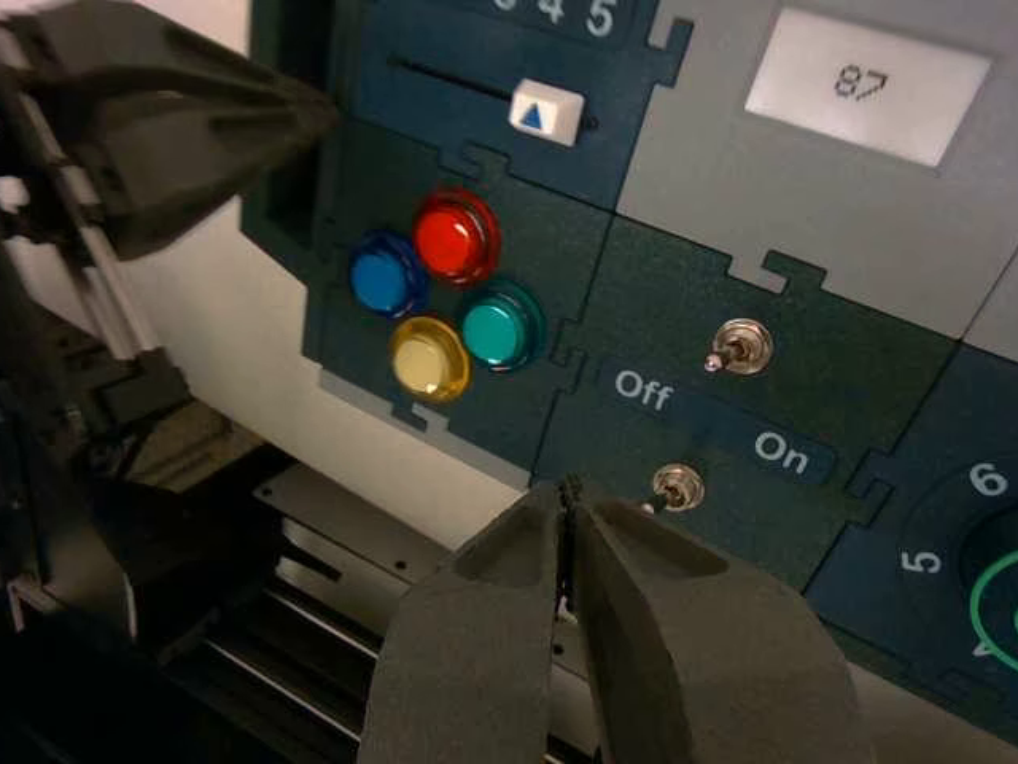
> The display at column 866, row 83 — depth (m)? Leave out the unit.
0.168
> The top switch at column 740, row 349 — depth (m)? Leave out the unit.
0.203
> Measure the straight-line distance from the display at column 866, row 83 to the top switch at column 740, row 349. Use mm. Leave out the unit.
77
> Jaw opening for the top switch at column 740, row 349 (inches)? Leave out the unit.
0.7
